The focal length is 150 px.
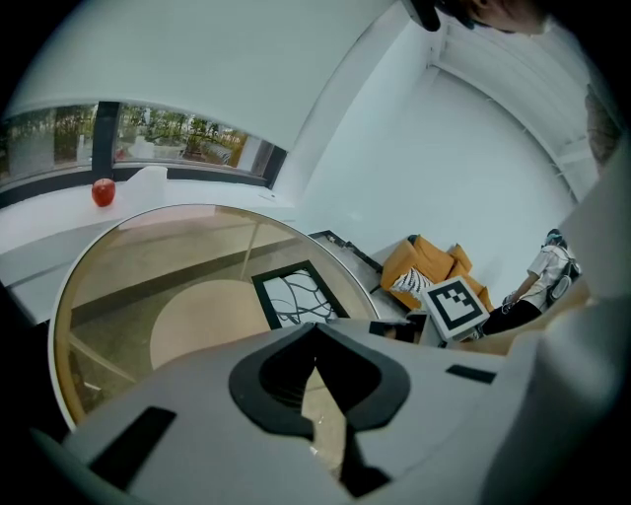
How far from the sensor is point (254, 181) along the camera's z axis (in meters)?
0.873

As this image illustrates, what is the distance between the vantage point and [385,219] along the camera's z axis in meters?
1.622

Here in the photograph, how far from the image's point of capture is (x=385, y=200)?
61.50 inches

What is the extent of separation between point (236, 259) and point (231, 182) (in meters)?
0.522

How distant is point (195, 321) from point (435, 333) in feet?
1.704

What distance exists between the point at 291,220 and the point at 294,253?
54.9cm

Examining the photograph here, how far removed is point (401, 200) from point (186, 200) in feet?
5.958

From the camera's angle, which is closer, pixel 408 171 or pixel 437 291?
pixel 437 291

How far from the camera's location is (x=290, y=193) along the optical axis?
2.997 ft

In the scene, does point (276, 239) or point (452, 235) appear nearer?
point (276, 239)

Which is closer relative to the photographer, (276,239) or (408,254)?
(276,239)

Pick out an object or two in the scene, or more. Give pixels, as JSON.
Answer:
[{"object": "glass", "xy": [148, 256]}]

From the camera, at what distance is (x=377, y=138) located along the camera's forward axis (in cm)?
114.0

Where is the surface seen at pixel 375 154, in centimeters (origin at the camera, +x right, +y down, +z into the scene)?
(62.6, -106.3, 135.7)

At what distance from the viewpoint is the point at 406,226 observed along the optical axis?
153.7cm

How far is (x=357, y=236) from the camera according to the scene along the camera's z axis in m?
1.821

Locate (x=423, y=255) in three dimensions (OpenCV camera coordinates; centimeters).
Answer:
(109.9, 1.8, 134.2)

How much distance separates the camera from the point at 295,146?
0.799m
